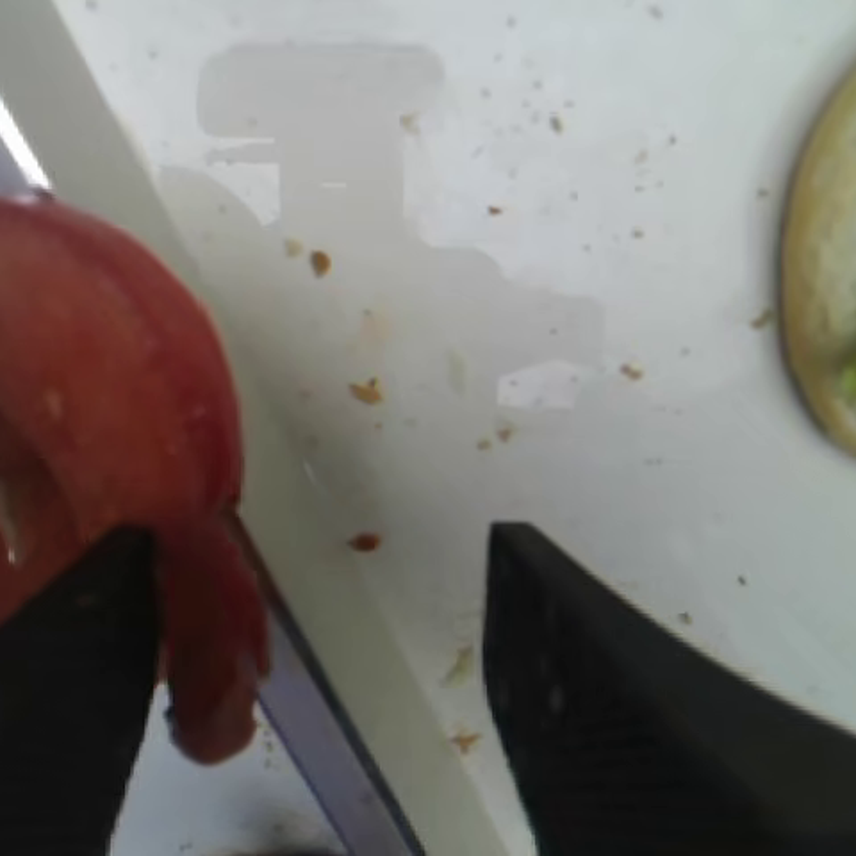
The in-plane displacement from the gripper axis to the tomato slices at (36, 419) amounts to 0.039 m left and 0.023 m up.
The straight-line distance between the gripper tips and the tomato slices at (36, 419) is 0.046 m.
